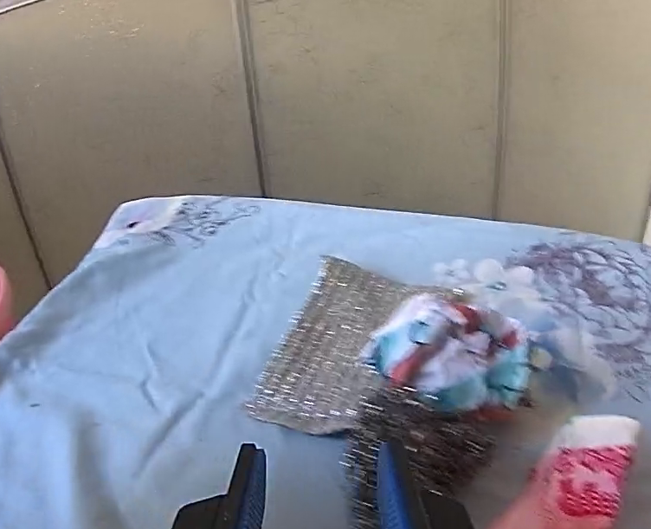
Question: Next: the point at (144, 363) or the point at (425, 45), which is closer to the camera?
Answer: The point at (144, 363) sits closer.

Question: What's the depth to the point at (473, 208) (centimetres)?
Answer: Around 91.0 centimetres.

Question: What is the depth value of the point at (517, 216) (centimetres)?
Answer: Maybe 93.4 centimetres.

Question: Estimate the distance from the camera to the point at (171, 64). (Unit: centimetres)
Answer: It's about 70.6 centimetres away.

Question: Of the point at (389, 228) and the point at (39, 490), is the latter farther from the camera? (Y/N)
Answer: N

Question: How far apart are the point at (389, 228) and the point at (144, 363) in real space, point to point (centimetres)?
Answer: Just about 18.9 centimetres.

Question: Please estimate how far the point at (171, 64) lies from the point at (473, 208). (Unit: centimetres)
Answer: About 55.2 centimetres apart.

